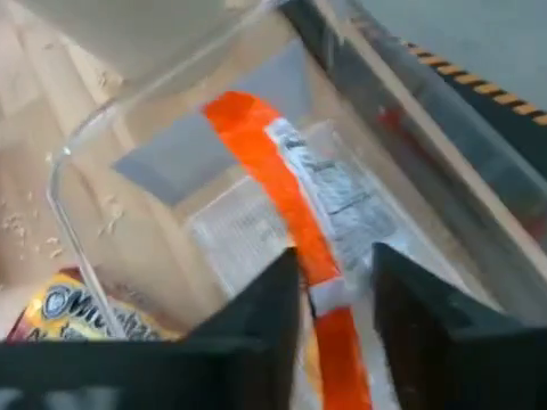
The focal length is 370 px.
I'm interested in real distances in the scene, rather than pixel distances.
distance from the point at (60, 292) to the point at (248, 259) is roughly 109 millimeters
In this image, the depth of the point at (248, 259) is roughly 234 millimeters.
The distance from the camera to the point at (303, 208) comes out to 100 millimeters.
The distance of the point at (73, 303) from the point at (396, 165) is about 207 millimeters.
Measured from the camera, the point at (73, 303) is 214 millimeters away.
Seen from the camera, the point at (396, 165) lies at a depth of 230 millimeters.
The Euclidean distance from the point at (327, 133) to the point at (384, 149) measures 39 millimeters.
